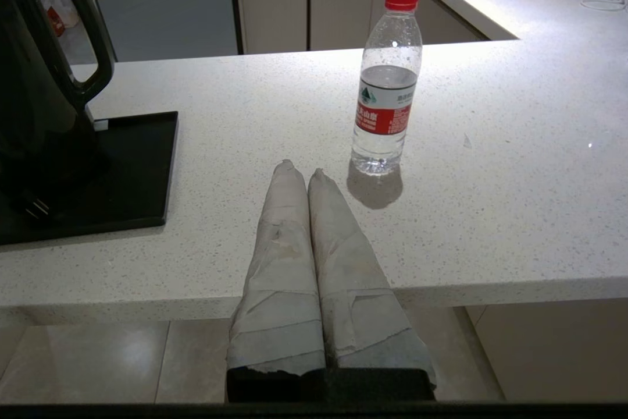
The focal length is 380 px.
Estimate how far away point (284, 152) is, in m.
0.527
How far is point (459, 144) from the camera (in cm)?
52.3
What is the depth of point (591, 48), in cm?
75.0
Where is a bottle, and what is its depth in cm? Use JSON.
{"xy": [385, 98], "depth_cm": 41.1}
